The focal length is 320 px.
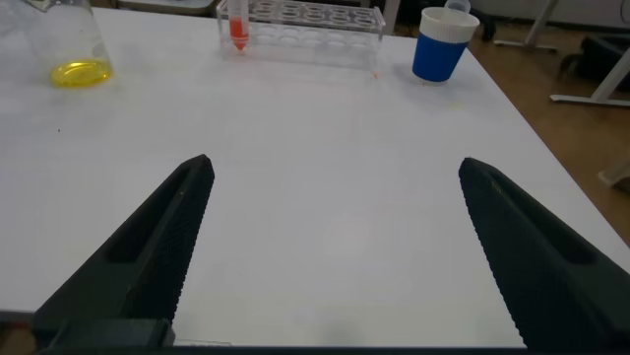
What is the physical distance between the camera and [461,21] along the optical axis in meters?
0.434

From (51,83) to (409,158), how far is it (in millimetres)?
461

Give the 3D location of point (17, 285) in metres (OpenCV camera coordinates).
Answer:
(-0.209, 0.074, 0.224)

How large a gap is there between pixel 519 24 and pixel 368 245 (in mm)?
3946

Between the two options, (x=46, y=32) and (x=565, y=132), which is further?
(x=565, y=132)

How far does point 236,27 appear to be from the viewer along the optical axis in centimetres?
46.5

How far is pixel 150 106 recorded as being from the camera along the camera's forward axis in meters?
0.391

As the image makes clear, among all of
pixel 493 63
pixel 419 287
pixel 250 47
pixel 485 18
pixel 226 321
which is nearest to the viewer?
pixel 226 321

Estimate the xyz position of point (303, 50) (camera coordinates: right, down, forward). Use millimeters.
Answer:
(-14, -202, 496)

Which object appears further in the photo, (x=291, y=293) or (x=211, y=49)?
(x=211, y=49)

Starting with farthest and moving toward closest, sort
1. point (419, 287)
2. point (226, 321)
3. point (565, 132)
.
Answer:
point (565, 132) → point (419, 287) → point (226, 321)

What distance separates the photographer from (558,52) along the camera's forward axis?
2.702 m

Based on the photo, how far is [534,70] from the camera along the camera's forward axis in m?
2.385

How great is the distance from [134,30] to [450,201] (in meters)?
0.579

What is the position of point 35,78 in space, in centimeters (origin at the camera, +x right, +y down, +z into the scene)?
(-36.3, -13.4, 41.5)

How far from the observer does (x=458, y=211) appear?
31.0 cm

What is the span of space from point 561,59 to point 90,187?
11.068 feet

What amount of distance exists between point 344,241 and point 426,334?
9.3cm

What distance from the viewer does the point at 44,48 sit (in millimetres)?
368

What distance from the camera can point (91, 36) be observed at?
1.261 ft

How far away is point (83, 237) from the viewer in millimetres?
255

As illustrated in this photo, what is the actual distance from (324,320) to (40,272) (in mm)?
210

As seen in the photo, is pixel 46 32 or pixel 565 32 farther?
pixel 565 32
